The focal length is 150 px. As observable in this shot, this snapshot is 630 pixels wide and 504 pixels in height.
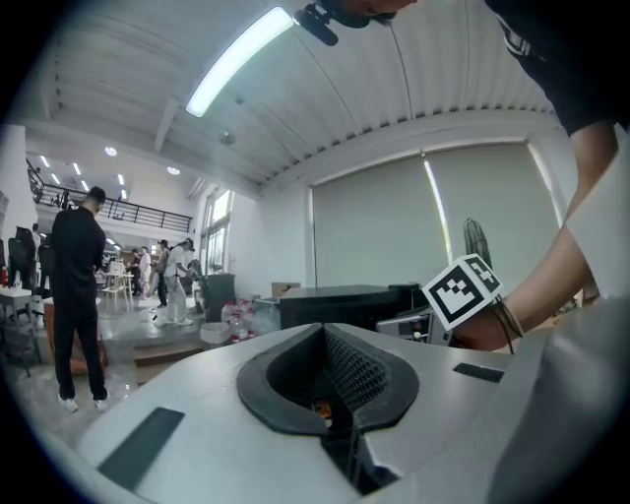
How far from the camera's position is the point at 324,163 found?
201.3 cm

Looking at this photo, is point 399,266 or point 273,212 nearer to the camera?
point 399,266

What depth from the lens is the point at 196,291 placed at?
277.2 cm

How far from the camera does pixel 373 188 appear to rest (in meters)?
1.91

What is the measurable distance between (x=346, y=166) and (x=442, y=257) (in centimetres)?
175.9

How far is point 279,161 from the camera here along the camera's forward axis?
221.4cm

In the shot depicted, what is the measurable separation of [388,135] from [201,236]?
716.9 centimetres

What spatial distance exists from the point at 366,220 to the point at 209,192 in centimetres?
676.0

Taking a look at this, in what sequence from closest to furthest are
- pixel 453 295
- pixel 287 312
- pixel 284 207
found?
pixel 453 295
pixel 287 312
pixel 284 207

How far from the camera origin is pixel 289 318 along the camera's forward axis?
1.135 feet

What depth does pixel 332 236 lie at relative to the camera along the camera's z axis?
2.19 meters

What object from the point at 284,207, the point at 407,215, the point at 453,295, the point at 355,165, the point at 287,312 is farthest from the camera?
the point at 284,207

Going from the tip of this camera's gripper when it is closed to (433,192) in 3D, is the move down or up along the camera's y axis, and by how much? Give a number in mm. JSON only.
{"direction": "up", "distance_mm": 781}

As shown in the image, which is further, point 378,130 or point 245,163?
point 245,163

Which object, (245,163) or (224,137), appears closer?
(224,137)

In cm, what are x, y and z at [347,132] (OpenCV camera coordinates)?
(37.9, -161.2, 168.7)

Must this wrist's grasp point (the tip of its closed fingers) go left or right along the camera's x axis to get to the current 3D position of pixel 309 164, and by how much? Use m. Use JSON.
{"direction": "left", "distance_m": 0.169}

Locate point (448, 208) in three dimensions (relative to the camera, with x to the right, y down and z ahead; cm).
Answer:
(152.0, -51.2, 140.8)

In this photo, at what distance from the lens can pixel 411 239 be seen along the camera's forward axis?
163.5cm

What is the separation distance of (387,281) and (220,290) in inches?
104.30

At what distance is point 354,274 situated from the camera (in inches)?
77.61

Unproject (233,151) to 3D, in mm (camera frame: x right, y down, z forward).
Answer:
(-1298, -1515, 1816)

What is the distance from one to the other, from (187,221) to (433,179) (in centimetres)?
852.9

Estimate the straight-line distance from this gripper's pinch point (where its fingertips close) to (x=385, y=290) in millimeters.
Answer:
350

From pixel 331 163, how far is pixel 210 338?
2.74 m

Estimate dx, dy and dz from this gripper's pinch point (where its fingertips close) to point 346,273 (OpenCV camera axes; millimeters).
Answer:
(354, 251, 1928)

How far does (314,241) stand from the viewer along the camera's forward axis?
2.34 m
